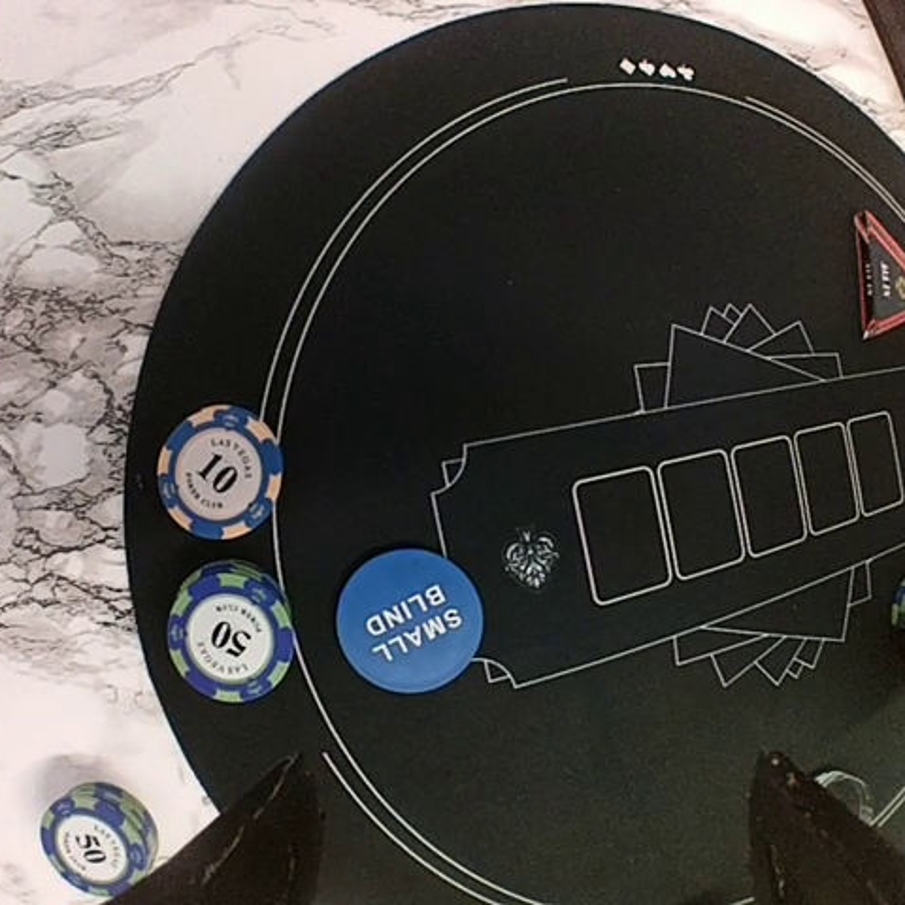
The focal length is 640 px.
- Am I right that the blue button located at (411, 621) is wider than 2 centimetres? True or false?
- True.
- How far does the triangle located at (898, 293) sit from the blue button located at (411, 621)?
- 28.2 centimetres.
